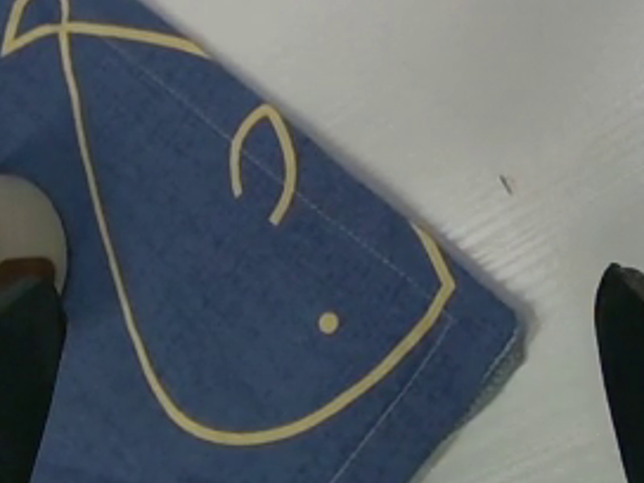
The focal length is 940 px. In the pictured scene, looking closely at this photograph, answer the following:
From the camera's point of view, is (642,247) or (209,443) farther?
(209,443)

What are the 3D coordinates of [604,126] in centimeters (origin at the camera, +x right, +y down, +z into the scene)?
(8.2, -3.3, 26.7)

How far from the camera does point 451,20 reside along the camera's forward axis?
28.7 centimetres

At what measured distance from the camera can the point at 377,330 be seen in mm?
295

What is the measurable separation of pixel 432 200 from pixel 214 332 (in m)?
0.089

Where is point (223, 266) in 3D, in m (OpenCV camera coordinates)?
(-0.033, 0.008, 0.321)

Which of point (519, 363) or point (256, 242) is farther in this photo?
point (256, 242)

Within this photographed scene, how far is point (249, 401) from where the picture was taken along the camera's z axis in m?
0.315

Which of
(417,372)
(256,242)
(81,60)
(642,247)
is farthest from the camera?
(81,60)

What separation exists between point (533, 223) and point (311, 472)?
0.350 ft

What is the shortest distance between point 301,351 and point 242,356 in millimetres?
22

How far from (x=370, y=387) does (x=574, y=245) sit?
7.7 cm

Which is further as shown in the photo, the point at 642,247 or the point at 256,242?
the point at 256,242

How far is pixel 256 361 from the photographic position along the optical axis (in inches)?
12.38

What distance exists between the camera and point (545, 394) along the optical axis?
27.6 centimetres

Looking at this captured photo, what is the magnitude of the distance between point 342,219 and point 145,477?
11.7 cm

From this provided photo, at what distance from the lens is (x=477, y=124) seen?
0.284 meters

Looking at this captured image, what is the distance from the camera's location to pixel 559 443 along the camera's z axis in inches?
10.82

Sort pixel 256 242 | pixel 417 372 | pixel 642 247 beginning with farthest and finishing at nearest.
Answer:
pixel 256 242, pixel 417 372, pixel 642 247

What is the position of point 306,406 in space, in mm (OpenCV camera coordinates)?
(-5, 53, 306)

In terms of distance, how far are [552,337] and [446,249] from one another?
0.136ft

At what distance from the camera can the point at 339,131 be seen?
0.305 metres

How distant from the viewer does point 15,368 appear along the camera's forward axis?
0.136 m
